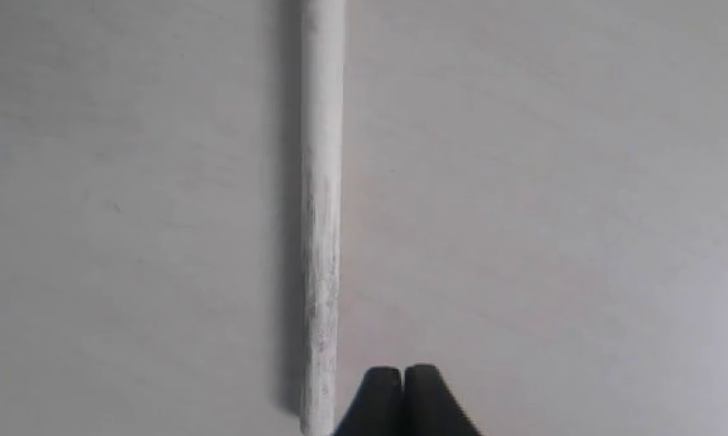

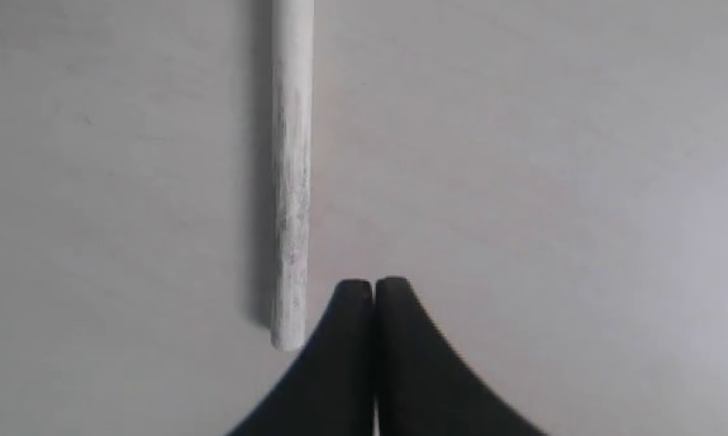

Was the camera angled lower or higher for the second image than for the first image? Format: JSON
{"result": "lower"}
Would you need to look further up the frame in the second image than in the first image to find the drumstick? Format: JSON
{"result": "yes"}
